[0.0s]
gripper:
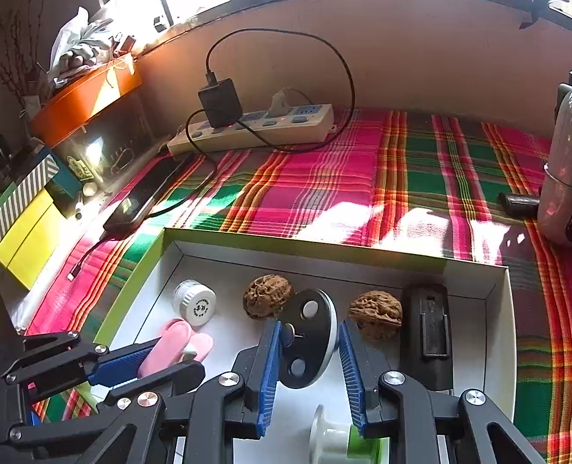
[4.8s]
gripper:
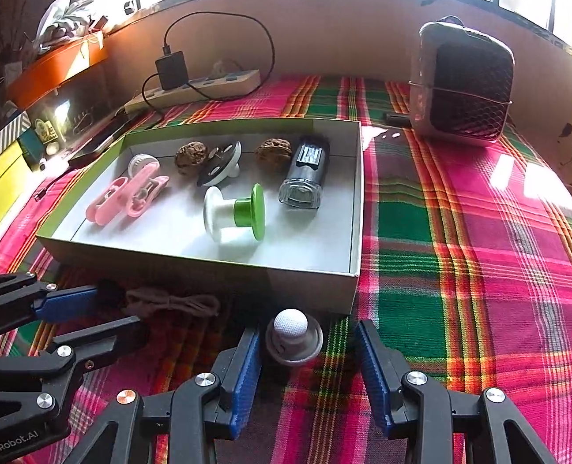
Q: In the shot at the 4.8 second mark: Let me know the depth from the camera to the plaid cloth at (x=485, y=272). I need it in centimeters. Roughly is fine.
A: About 13 cm.
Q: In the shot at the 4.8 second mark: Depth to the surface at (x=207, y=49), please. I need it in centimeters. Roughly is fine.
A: About 43 cm.
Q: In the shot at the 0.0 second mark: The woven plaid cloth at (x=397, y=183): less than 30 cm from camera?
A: Yes.
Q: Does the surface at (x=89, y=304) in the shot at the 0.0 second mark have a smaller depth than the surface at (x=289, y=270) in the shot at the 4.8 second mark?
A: No.
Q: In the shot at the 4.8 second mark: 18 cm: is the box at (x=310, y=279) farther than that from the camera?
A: No.
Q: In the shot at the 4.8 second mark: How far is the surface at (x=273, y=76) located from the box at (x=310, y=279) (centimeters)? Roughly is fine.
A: About 47 cm.
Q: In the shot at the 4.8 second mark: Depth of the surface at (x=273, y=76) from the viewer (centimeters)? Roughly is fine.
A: About 45 cm.
